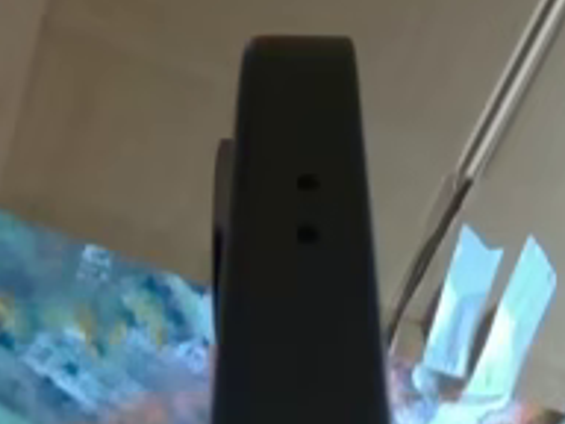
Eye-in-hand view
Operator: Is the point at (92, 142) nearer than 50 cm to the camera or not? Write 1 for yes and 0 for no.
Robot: 0
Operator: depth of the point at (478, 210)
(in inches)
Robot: 38.2 in
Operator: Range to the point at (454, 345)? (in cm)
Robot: 104.4 cm
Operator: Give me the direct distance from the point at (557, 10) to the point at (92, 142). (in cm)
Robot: 46.1 cm
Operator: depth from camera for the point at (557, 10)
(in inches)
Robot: 34.7 in
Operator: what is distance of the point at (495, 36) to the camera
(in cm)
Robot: 89.5 cm
